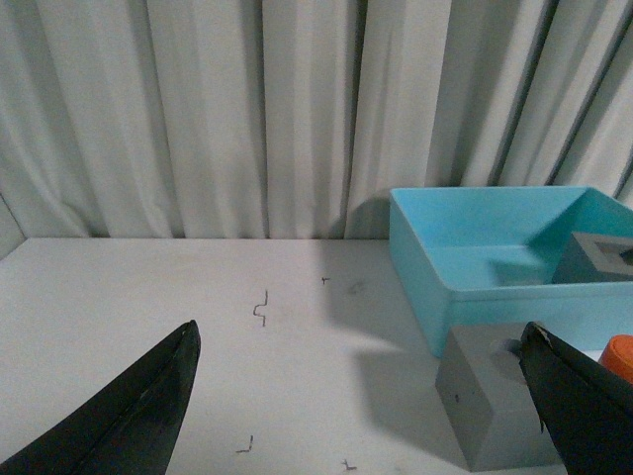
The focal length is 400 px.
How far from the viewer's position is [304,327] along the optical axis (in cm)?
46.7

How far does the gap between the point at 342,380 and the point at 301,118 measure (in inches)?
12.69

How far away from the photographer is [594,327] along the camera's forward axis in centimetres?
41.1

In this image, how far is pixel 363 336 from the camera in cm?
45.5

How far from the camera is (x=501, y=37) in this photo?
477 millimetres

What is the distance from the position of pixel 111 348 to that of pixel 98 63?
0.334 meters

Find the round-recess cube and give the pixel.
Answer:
(495,406)

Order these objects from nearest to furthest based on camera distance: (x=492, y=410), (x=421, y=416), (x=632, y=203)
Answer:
(x=492, y=410) < (x=421, y=416) < (x=632, y=203)

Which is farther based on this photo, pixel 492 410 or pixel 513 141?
pixel 513 141

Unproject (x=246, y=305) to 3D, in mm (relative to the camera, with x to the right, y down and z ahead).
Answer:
(-88, 78, 498)

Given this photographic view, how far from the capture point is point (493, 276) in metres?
0.555

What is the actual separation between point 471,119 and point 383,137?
0.422ft

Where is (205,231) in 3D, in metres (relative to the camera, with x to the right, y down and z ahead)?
(-0.173, -0.019, 0.616)

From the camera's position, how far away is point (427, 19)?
450 mm

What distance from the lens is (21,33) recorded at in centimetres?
46.1

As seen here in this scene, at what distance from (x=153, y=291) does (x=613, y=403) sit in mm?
520

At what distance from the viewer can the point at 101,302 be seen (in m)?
0.496

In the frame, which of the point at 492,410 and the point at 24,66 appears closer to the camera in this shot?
the point at 492,410
